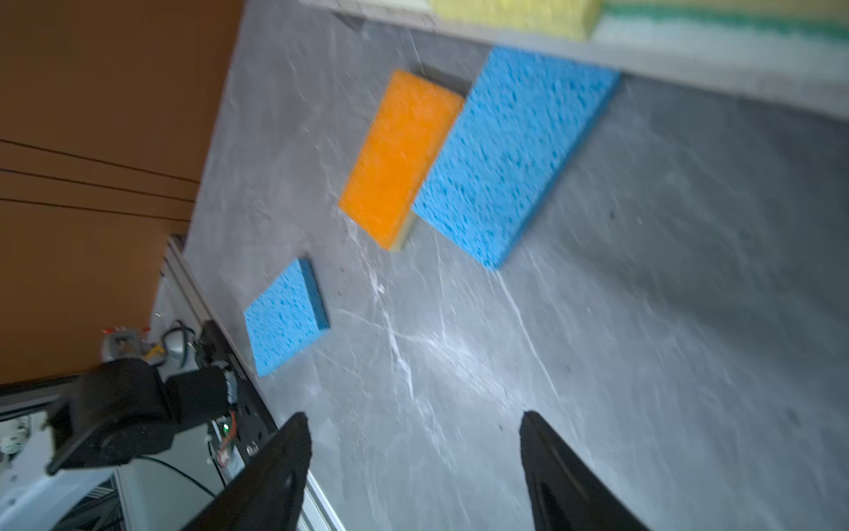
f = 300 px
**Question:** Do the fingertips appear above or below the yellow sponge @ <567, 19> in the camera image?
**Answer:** below

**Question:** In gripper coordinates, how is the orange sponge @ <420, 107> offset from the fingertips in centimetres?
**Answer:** 0.7 cm right / 8.1 cm up / 17.5 cm forward

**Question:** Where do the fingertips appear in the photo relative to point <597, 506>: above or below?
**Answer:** above

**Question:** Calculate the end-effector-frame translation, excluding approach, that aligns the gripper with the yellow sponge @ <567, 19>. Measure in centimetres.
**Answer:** 5.9 cm right / 11.2 cm up

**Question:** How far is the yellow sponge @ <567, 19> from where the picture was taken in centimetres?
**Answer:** 11.1 cm

